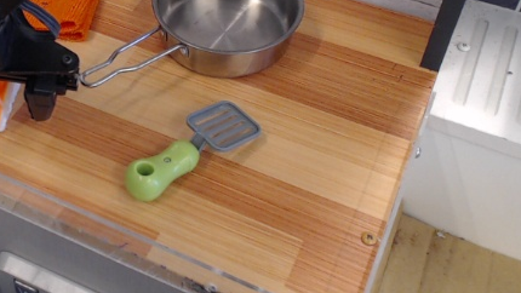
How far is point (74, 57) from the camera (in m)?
0.38
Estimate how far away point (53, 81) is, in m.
0.39
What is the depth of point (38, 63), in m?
0.38
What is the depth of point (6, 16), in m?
0.33
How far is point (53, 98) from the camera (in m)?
0.40
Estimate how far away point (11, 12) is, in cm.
32.7
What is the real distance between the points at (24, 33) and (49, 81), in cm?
2.9
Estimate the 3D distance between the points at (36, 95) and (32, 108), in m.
0.02
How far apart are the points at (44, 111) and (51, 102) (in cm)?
1.7
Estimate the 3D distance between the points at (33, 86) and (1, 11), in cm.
8.2
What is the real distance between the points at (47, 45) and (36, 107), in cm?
4.1
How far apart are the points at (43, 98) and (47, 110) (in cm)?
1.9
